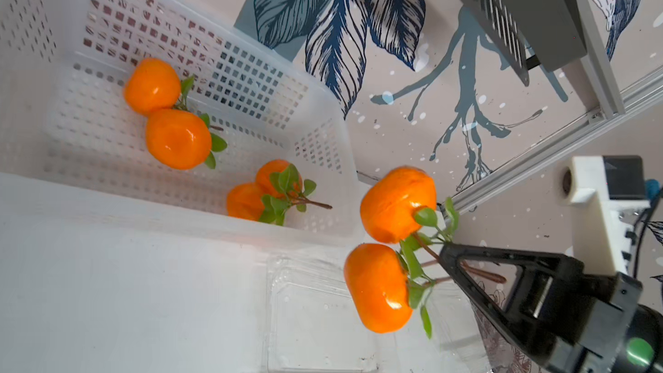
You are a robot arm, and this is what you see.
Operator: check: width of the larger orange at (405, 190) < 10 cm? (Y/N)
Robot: Y
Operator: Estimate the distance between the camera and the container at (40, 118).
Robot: 28.9 cm
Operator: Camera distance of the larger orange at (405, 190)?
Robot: 22.9 cm
